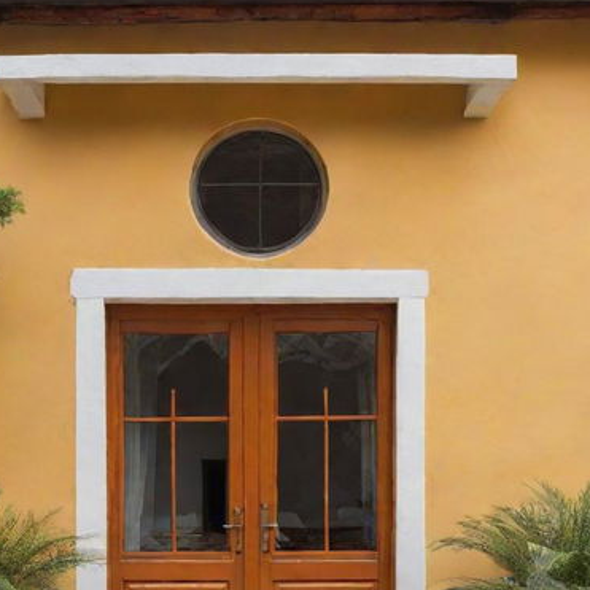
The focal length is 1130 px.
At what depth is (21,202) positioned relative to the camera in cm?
625

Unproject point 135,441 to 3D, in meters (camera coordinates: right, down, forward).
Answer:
(-0.92, 0.84, 6.52)

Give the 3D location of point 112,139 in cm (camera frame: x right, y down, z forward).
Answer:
(-104, -89, 643)

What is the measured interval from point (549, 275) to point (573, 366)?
532mm

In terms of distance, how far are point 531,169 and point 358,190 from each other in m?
1.00

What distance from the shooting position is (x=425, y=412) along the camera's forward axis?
6.43 m

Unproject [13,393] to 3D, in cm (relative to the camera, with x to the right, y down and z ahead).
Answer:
(-159, 56, 636)

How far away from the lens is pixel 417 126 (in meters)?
6.51

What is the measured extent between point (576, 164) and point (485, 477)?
6.10 ft

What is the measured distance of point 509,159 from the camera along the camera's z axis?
6.53 metres

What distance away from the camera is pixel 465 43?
6.52 metres

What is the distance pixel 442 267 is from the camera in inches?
255

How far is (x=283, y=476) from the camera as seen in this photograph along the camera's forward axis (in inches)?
258

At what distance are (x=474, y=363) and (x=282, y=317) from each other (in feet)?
3.69

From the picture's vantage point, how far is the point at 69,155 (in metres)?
6.41

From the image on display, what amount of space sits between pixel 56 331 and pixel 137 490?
1028 millimetres

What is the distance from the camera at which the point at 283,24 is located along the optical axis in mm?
6485

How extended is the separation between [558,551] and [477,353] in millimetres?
1209
